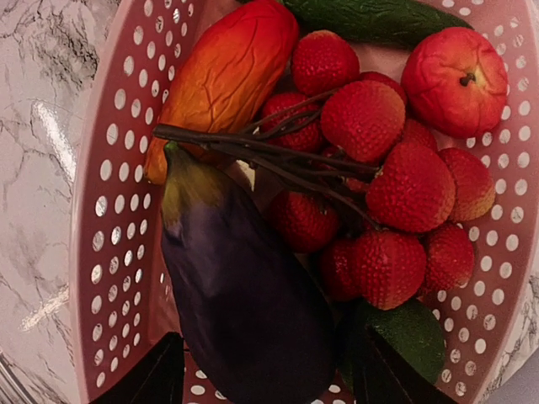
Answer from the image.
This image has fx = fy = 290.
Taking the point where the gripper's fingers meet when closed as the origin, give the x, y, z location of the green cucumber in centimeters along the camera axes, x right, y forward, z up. (7.2, 4.6, 15.6)
